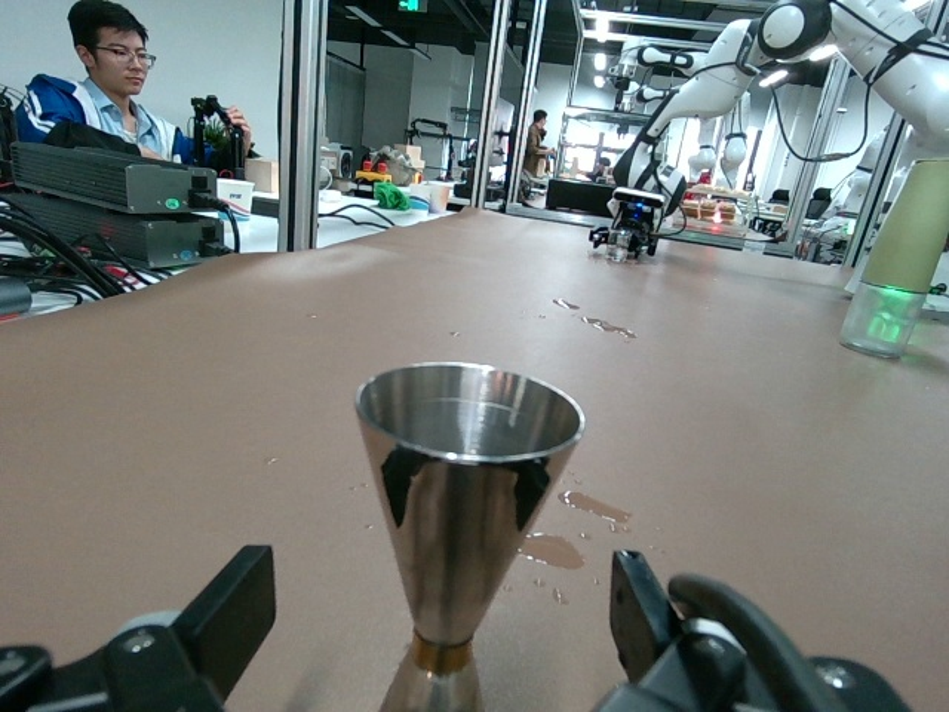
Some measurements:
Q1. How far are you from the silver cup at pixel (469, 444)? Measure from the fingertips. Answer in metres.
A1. 0.051

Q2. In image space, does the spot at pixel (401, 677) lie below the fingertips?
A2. yes

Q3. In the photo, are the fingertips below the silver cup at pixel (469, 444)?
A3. yes

